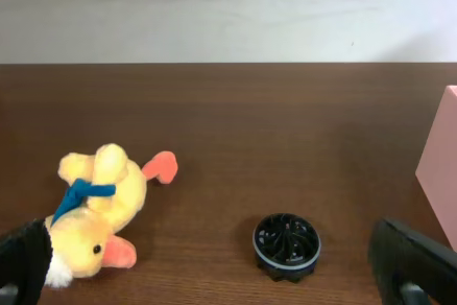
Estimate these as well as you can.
To move the yellow plush duck closer to the middle of the picture, which way would it have to go, left or right? -> right
Suppose the photo fades out column by column, beginning on the left. Is the yellow plush duck gone before the middle of the picture? -> yes
